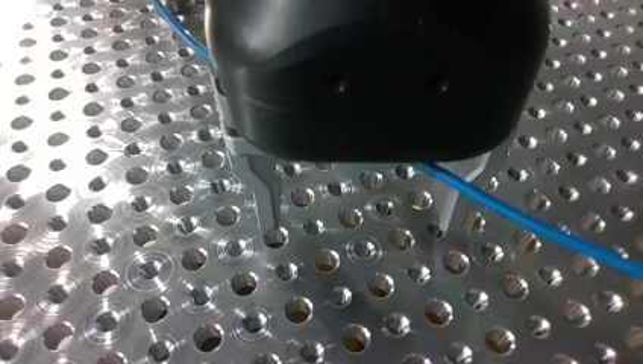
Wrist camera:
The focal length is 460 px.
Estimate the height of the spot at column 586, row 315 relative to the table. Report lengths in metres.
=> It's 0.000 meters up.
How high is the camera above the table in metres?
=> It's 0.142 meters up.
